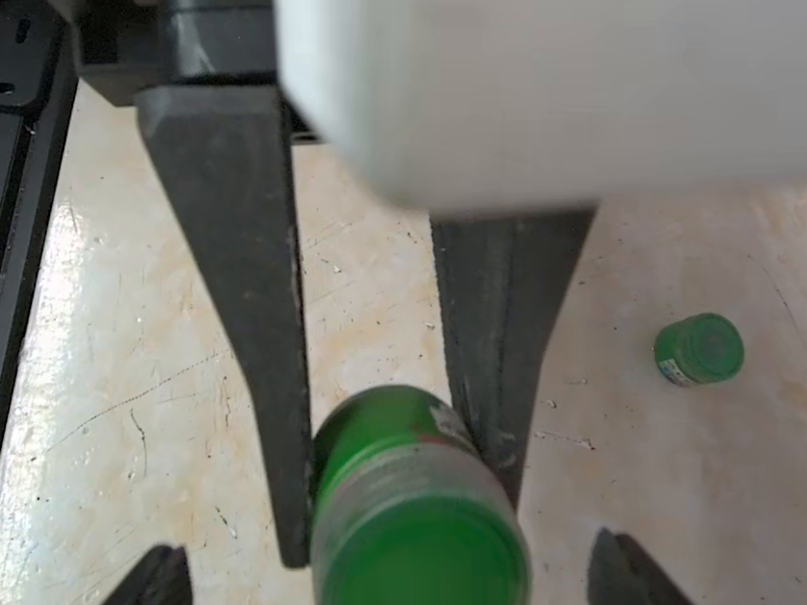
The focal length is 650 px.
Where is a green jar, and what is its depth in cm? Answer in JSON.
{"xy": [418, 540], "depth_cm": 9.5}
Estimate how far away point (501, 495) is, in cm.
10.2
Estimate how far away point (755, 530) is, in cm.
34.7
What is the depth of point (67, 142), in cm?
36.2
